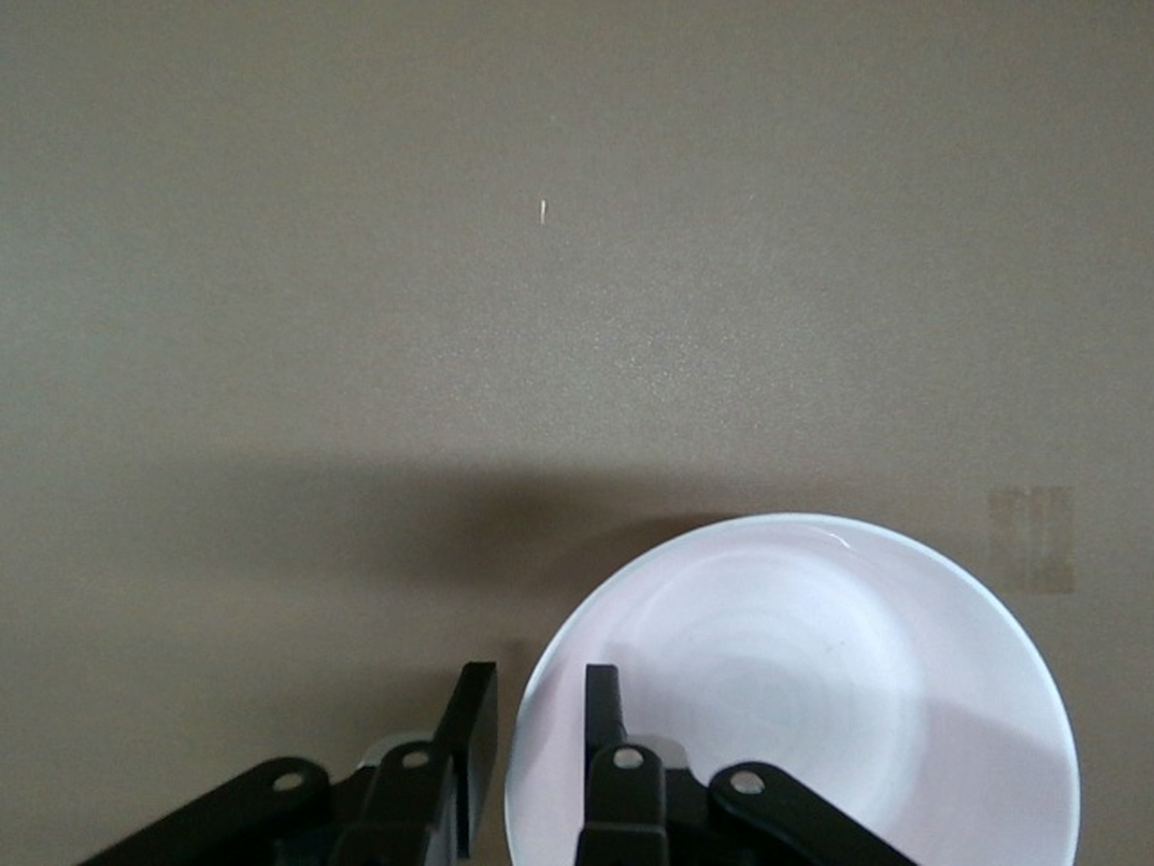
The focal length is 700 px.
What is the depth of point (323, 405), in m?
0.185
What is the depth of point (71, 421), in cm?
18.6
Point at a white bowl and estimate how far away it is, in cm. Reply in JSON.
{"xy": [823, 648], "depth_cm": 17.8}
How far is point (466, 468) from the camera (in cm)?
18.6
